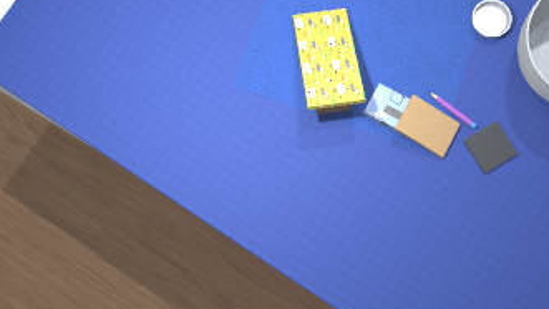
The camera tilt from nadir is 10 degrees.
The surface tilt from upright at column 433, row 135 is 75 degrees.
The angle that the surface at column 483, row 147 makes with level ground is 0 degrees.
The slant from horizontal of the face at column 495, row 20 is 1 degree.
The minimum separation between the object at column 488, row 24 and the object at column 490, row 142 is 15 centimetres.
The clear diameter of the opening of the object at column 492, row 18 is 6 centimetres.
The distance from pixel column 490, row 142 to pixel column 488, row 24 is 22 centimetres.
